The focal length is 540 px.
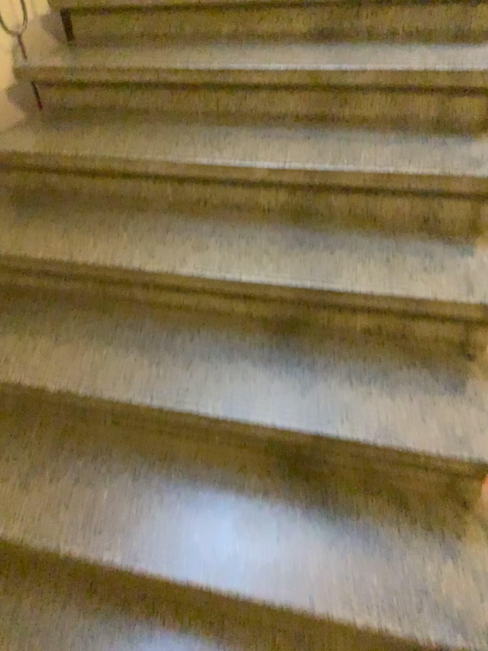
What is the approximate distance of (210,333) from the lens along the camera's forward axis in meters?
1.45

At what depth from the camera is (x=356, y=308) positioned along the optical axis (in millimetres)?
1329

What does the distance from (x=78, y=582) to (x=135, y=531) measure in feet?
0.69

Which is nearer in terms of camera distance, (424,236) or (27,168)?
(424,236)

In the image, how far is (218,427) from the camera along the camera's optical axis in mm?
1241

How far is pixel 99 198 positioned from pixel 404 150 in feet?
3.05

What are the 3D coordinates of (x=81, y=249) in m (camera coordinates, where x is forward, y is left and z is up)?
(1.55, 0.46, 0.20)

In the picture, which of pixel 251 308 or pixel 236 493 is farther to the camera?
pixel 251 308

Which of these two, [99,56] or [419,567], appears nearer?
[419,567]

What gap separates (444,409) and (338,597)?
1.45 feet

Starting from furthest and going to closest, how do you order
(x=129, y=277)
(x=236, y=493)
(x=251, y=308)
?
(x=129, y=277) > (x=251, y=308) > (x=236, y=493)

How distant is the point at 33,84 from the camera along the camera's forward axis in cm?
191

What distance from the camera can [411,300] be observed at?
1.26 metres

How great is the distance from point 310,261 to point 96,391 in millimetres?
619

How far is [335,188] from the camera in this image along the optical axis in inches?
57.7

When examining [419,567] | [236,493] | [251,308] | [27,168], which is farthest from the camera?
[27,168]

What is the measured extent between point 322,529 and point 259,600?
0.20 metres

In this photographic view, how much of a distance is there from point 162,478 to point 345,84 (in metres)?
1.18

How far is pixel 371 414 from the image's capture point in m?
1.18

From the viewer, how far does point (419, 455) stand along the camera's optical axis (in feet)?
3.65

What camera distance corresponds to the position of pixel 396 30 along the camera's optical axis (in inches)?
67.7

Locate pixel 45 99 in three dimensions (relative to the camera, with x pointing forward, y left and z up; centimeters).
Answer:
(191, 69, 77)

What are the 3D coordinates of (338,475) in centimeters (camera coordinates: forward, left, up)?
(126, -22, -36)
